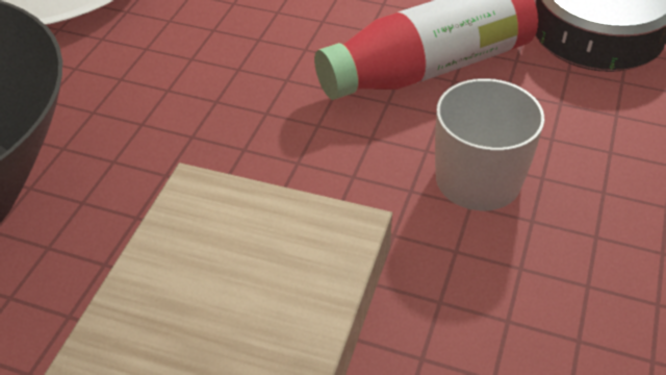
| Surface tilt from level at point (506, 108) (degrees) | 88 deg |
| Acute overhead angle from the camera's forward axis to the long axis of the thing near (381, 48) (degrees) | 63 deg |
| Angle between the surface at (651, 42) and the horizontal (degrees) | 90 deg |
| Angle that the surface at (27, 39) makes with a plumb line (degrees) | 25 deg |
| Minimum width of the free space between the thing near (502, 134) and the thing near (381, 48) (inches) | 2 in |
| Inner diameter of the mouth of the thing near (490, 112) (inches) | 2 in |
